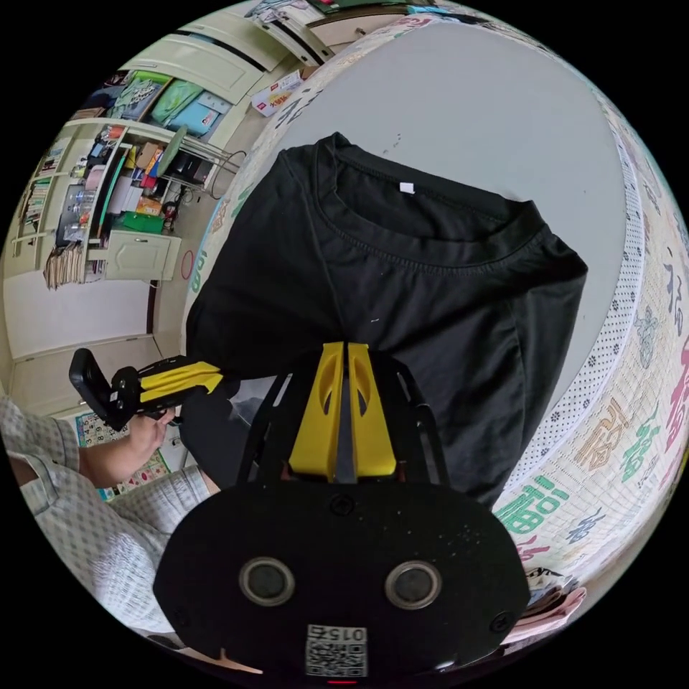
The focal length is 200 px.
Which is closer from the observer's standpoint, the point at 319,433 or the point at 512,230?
the point at 319,433

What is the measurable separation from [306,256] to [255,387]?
8.64 inches

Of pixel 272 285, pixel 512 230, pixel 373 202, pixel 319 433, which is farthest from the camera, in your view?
pixel 272 285

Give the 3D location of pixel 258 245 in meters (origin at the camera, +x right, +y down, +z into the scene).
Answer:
(-0.140, -0.167, 0.276)

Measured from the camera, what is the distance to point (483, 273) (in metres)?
0.165

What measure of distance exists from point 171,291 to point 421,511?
2.418 meters

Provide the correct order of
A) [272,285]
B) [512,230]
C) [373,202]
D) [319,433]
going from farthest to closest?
[272,285] > [373,202] > [512,230] > [319,433]

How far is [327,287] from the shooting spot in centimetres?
23.7

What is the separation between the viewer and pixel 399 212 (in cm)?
18.6

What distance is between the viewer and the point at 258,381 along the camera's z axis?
1.014 ft

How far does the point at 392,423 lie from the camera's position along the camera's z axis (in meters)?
0.073

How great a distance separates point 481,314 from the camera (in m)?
0.172

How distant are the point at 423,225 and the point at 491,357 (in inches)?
5.96

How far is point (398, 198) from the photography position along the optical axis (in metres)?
0.182

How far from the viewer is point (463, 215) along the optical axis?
0.162 m

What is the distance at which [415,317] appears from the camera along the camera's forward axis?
20.1cm

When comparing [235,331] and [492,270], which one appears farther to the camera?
[235,331]

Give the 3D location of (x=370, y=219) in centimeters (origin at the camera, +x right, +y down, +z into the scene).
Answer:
(2.6, -14.7, 19.9)

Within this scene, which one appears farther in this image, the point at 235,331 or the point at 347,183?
the point at 235,331

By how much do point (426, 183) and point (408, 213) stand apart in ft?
0.149

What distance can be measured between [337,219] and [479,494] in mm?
385

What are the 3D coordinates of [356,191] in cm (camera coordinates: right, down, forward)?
(1.0, -18.7, 19.6)

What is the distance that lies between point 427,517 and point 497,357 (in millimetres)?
185
